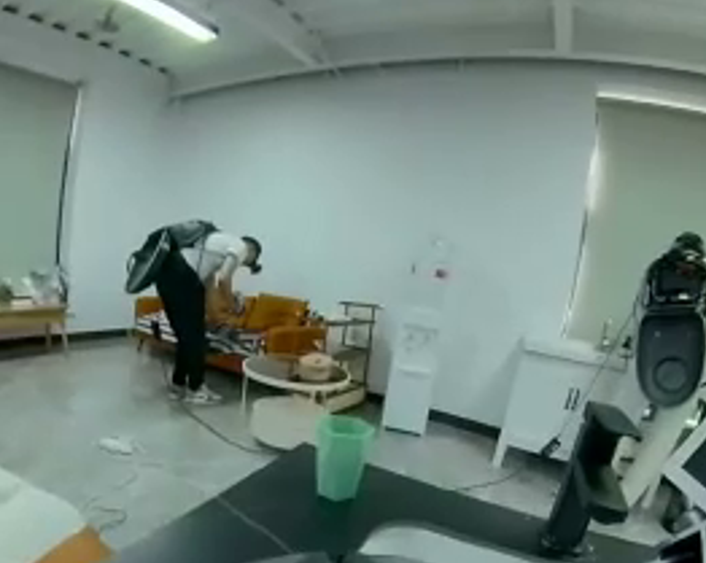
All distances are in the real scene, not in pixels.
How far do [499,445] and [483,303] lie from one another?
3.657 ft

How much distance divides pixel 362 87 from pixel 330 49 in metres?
0.443

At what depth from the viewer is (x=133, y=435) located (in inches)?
82.17

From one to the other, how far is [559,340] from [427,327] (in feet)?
3.244

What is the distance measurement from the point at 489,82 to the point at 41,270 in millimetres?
4552

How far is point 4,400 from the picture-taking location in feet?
7.108

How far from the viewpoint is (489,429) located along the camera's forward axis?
2987 mm

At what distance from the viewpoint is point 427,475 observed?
2173mm

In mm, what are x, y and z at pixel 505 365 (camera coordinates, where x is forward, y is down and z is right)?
(2985, 617, 1175)

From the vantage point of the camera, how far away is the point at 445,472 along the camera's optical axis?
223.5 centimetres

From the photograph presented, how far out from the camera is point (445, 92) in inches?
129.07

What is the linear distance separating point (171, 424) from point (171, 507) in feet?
2.986

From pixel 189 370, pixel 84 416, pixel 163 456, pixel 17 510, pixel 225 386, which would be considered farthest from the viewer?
pixel 225 386

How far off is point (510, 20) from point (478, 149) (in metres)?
1.005

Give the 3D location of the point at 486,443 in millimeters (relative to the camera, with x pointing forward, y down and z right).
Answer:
(2768, 1167, 998)

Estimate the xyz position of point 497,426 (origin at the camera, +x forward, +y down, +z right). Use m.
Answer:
(2.970, 1.116, 1.147)

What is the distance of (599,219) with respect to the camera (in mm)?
2805

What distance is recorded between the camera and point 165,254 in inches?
94.34

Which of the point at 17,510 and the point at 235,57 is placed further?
the point at 235,57

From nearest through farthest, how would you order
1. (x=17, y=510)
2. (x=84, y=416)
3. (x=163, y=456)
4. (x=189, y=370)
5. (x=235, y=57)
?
(x=17, y=510) → (x=163, y=456) → (x=84, y=416) → (x=189, y=370) → (x=235, y=57)

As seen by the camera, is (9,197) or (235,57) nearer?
(9,197)

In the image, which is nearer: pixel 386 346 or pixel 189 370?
pixel 189 370

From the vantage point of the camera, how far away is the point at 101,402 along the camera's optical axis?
8.053ft
